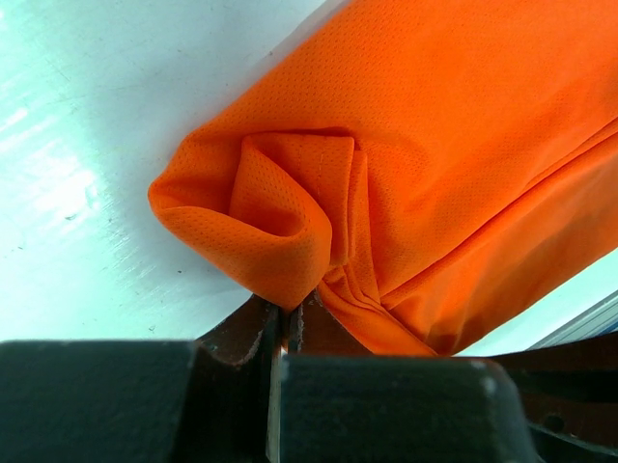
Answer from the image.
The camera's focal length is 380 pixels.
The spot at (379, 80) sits 116 mm from the camera.
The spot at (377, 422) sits 30 mm from the camera.
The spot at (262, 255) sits 114 mm from the camera.
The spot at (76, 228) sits 108 mm from the camera.
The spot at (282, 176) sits 116 mm from the camera.
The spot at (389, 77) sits 117 mm from the camera.
